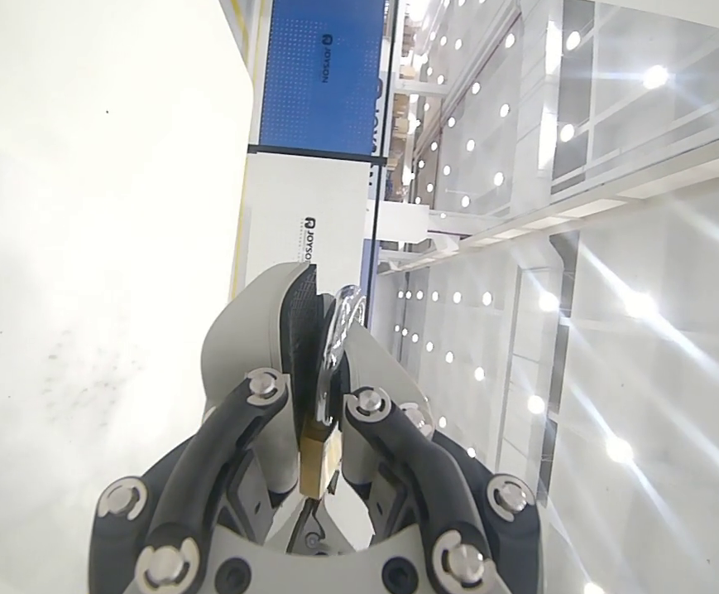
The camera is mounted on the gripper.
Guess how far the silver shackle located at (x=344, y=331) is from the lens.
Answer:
Approx. 0.12 metres
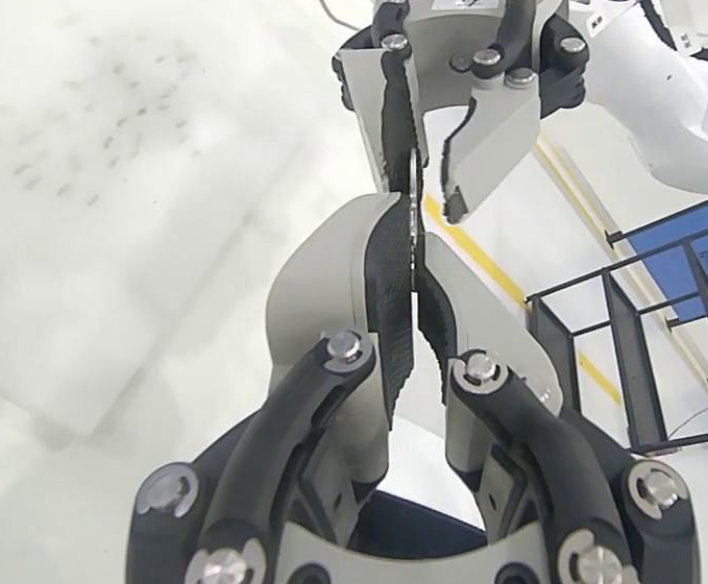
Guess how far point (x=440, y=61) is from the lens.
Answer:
Approx. 0.17 metres
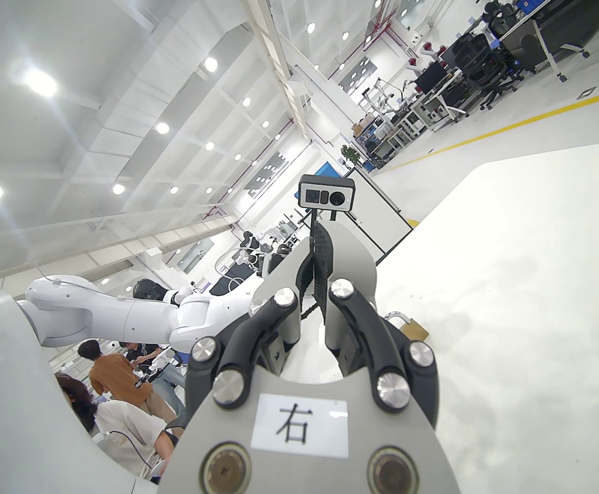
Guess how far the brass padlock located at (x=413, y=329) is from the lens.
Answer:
Approx. 0.30 metres
